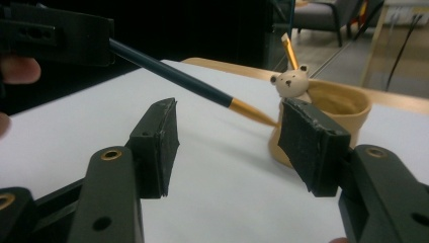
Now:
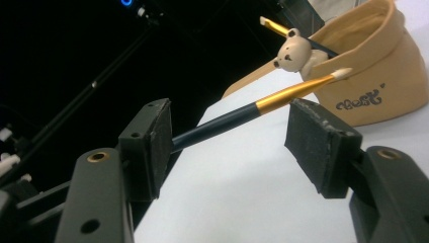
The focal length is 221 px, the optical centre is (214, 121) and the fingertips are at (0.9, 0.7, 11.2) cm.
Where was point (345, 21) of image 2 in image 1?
[332, 89]
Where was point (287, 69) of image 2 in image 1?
[279, 90]
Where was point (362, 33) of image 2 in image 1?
[334, 106]
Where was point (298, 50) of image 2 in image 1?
[300, 84]
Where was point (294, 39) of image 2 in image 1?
[302, 74]
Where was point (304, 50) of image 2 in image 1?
[303, 87]
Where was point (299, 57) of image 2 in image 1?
[296, 89]
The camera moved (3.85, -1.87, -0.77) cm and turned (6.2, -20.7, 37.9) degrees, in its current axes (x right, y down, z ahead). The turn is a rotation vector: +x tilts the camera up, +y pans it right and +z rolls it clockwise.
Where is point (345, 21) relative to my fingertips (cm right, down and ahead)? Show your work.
In image 1: (332, 89)
Lens distortion: small
Without the rotation = (332, 89) rotated by (-6.2, 20.7, -37.9) degrees = (397, -5)
Shift in x = 397 - 345 = 52 px
Pixels from centre = 397 - 214 = 183 px
Depth = (focal length * move right - pixels from centre * move ahead) / shift = (221 * 3.85 - 183 * (-0.77)) / 52 = (850.85 - (-140.91)) / 52 = 991.76 / 52 = 19.1 cm
Right of the camera ~ 11.5 cm
Down from the camera ~ -8.7 cm
From the fingertips = (right, down, depth) - fingertips = (11.5, -8.7, 19.1) - (0.9, 0.7, 11.2) = (10.6, -9.4, 7.9) cm
Between the fingers? no
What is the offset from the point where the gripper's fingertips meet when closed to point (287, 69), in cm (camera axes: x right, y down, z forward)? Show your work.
In image 1: (279, 90)
Lens distortion: small
Without the rotation = (279, 90) rotated by (-6.2, 20.7, -37.9) degrees = (339, 43)
Shift in x = 339 - 287 = 52 px
Pixels from centre = 339 - 214 = 125 px
Depth = (focal length * move right - pixels from centre * move ahead) / shift = (221 * 3.85 - 125 * (-0.77)) / 52 = (850.85 - (-96.25)) / 52 = 947.1 / 52 = 18.2 cm
Right of the camera = (x - centre x) * depth / focal length = (287 - 214) * 18.2 / 221 = 6.0 cm
Down from the camera = (y - centre y) * depth / focal length = (69 - 121) * 18.2 / 221 = -4.3 cm
From the fingertips = (right, down, depth) - fingertips = (6.0, -4.3, 18.2) - (0.9, 0.7, 11.2) = (5.1, -5.0, 7.0) cm
Between the fingers? no
